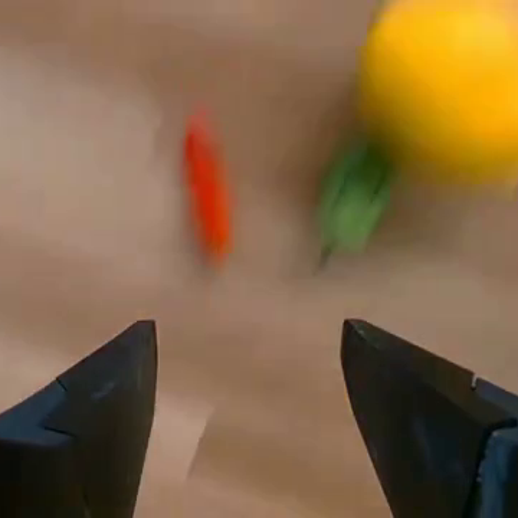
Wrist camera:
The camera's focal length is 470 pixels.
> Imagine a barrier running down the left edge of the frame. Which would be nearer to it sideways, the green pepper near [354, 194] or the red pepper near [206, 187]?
the red pepper
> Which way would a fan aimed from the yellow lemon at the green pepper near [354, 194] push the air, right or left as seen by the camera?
left
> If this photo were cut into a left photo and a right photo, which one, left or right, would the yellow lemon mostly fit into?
right
